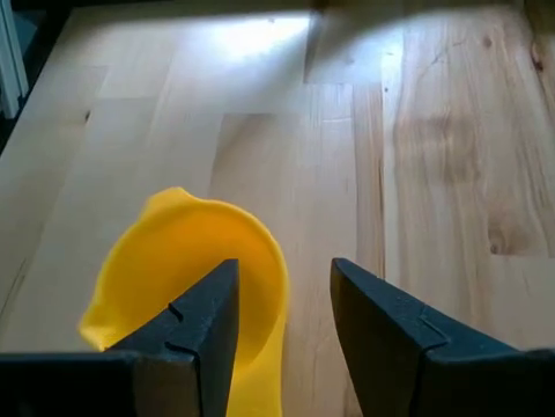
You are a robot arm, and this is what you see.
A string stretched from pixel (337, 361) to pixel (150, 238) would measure 90 mm.
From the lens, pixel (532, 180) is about 180 mm away.
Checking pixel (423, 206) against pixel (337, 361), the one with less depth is pixel (337, 361).
